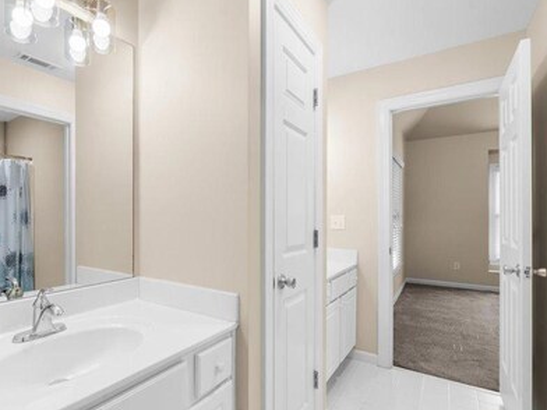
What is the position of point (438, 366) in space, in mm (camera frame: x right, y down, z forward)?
(1301, 1307, 2859)

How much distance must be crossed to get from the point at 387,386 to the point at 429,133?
4.62 m

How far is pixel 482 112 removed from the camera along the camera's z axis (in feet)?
15.8

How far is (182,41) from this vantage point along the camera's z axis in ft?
4.72

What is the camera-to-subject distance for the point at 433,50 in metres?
2.78

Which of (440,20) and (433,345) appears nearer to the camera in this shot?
(440,20)

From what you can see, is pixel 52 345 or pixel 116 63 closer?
pixel 52 345

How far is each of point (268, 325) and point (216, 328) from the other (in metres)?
0.23

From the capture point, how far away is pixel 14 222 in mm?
1137

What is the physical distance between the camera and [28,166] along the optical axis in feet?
3.91

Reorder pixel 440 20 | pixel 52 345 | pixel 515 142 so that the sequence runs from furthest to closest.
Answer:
1. pixel 440 20
2. pixel 515 142
3. pixel 52 345

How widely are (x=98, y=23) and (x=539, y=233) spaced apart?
2540 mm

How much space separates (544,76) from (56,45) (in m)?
2.45

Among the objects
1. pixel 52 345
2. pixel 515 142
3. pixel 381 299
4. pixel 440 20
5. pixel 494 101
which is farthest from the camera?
pixel 494 101

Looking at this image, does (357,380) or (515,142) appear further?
(357,380)

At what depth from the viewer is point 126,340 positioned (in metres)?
1.15

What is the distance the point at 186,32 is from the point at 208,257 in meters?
0.95

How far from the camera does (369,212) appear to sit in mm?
2918

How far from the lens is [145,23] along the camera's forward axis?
5.11ft

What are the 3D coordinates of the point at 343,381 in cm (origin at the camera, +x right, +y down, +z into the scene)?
(50, 131, 254)

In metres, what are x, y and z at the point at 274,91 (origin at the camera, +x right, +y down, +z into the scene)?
(-0.01, -0.45, 1.39)

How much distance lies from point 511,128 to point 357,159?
1.09m

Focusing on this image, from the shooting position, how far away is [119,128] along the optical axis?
1486 mm
